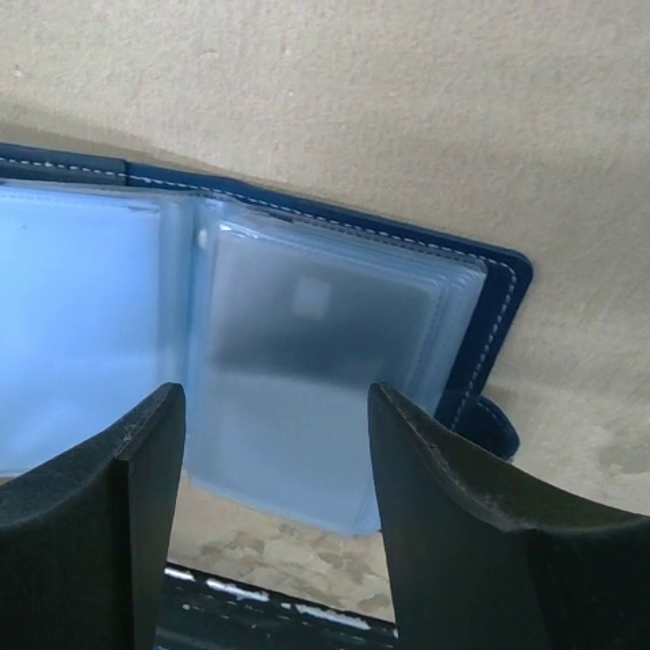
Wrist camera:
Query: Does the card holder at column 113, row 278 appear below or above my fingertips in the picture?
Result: above
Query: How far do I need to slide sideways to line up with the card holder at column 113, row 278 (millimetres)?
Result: 41 mm left
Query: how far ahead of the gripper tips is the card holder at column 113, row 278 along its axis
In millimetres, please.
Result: 21 mm
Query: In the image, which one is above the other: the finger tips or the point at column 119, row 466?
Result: the finger tips
